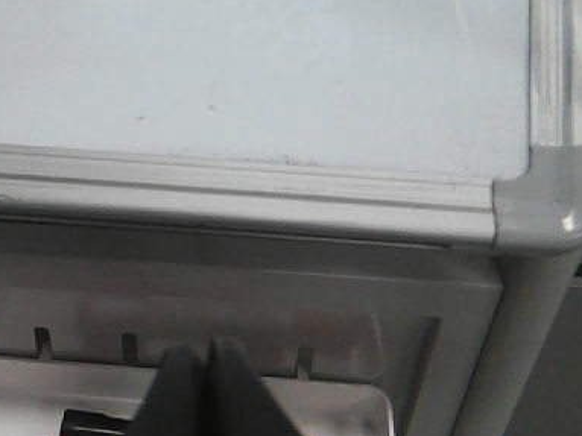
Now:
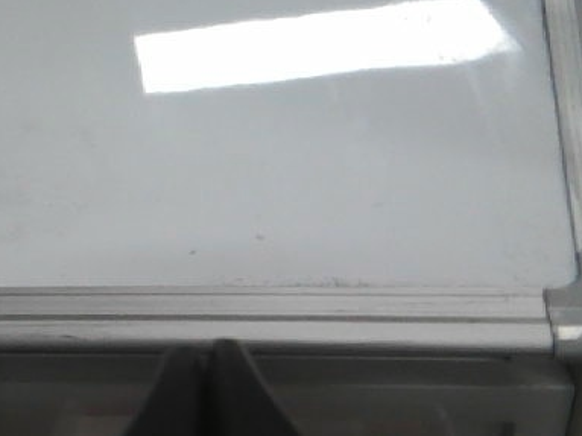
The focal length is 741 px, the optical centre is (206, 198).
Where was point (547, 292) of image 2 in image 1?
[496, 183]
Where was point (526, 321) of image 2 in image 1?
[471, 210]
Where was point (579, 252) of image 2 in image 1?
[532, 145]
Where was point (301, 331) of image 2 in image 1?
[247, 206]
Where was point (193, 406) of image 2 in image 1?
on the gripper
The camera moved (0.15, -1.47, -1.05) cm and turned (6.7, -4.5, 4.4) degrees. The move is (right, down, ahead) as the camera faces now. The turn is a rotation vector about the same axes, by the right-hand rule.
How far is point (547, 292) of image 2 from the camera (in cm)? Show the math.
Match in image 1: (496, 183)
Lens distortion: small
Corrected for the turn = (496, 183) rotated by (-6.7, 4.5, -4.4) degrees = (568, 245)
Parallax in y = 245 - 292 = -47 px
Pixels from centre = 245 - 198 = 47 px
Depth = (focal length · move down - pixels from centre · move ahead) / parallax = (741 · (-1.47) - 47 · (-1.05)) / (-47) = (-1089.27 - (-49.35)) / (-47) = -1039.92 / (-47) = 22.1 cm
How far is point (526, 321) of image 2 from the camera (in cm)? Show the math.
Match in image 1: (471, 210)
Lens distortion: small
Corrected for the turn = (471, 210) rotated by (-6.7, 4.5, -4.4) degrees = (544, 275)
Parallax in y = 275 - 321 = -46 px
Pixels from centre = 275 - 198 = 77 px
Depth = (focal length · move down - pixels from centre · move ahead) / parallax = (741 · (-1.47) - 77 · (-1.05)) / (-46) = (-1089.27 - (-80.85)) / (-46) = -1008.42 / (-46) = 21.9 cm
